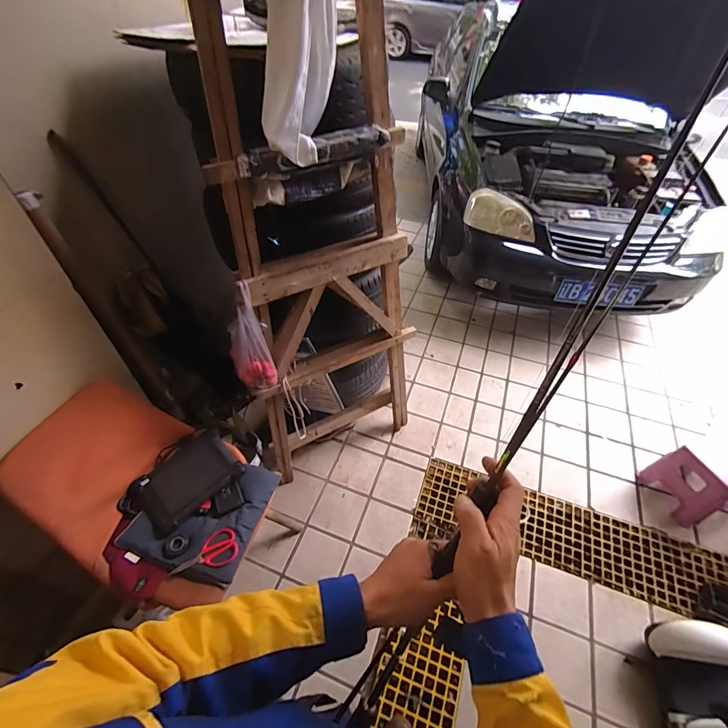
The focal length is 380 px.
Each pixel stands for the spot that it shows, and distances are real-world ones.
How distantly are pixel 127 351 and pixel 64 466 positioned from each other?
45.6 cm

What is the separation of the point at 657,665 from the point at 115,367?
209.4cm

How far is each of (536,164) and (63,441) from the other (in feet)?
8.75

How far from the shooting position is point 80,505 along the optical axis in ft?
3.67

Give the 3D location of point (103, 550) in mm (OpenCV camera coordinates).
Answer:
(-776, 556, 1129)

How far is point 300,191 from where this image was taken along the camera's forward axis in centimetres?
103.9

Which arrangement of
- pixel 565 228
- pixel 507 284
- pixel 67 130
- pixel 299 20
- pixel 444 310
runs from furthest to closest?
pixel 444 310
pixel 507 284
pixel 565 228
pixel 67 130
pixel 299 20

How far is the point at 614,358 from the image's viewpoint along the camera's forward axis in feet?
7.69

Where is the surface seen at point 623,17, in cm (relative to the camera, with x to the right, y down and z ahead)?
(119.3, -159.4, 174.3)

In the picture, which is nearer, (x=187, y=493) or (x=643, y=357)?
(x=187, y=493)

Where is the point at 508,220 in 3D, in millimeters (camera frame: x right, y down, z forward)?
(802, -794, 2101)

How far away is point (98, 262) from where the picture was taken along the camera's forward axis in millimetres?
1230

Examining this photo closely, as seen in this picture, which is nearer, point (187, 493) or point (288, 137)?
point (288, 137)

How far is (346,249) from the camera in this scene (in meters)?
1.25

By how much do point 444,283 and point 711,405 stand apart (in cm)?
170.1

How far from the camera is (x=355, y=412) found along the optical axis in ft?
5.91

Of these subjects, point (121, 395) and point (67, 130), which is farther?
point (121, 395)

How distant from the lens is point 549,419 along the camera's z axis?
6.555 ft

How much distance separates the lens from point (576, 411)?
6.668 ft

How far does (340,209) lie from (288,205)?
21.6 cm

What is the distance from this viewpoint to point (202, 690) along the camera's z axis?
14.21 inches

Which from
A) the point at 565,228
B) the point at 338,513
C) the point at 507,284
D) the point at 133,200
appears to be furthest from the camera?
the point at 507,284

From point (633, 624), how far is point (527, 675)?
1.51m
